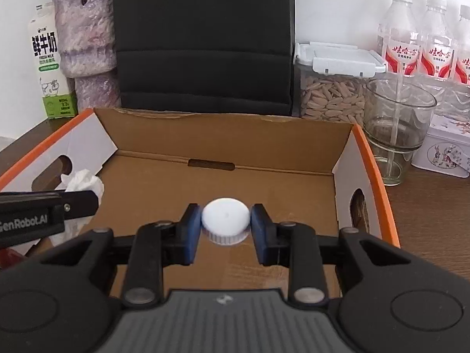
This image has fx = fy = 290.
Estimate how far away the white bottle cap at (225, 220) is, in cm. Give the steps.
Real size ≈ 2.2 cm
Opposite edges: (225, 197), (225, 246)
Size in pixels = 246 - 197 = 49 px
Distance from the camera = focal length * real size / size in pixels = 290 * 2.2 / 49 = 13.0 cm
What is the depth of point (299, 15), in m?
0.400
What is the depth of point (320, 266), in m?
0.069
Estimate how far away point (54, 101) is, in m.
0.488
